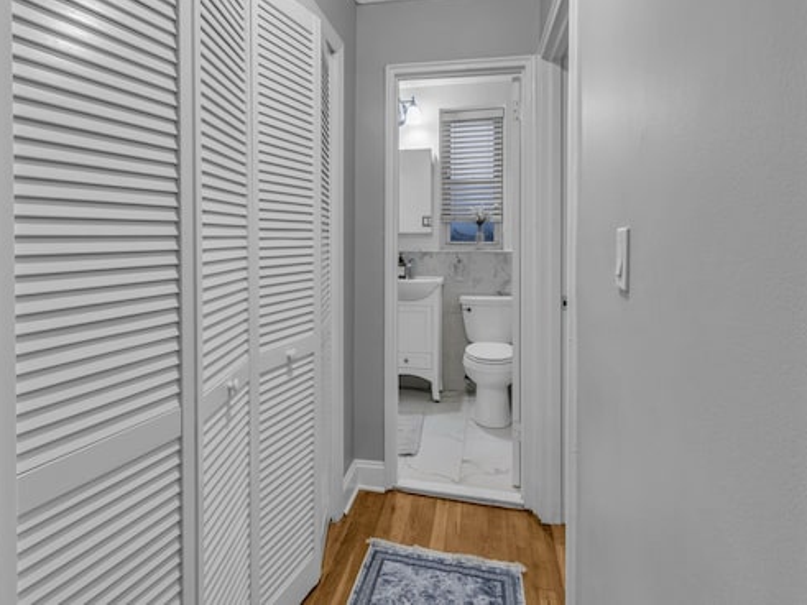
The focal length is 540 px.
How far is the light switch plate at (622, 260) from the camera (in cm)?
108.9
